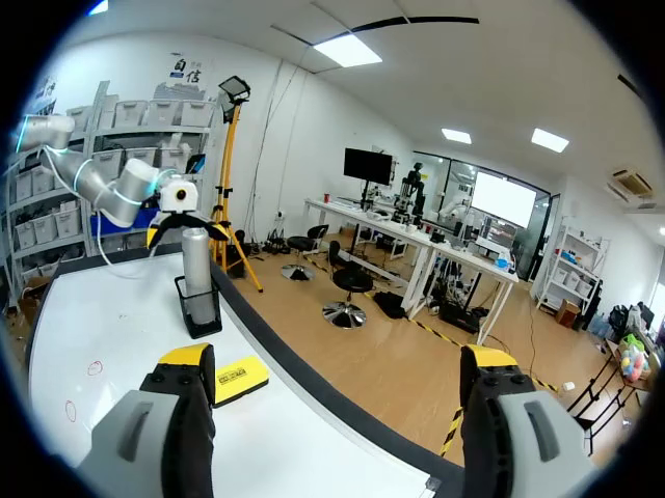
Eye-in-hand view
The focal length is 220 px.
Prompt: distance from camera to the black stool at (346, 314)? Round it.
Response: around 1.78 metres

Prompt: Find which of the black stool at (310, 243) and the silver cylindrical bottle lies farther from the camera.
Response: the black stool

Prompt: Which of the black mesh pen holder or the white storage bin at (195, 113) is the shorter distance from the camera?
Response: the black mesh pen holder

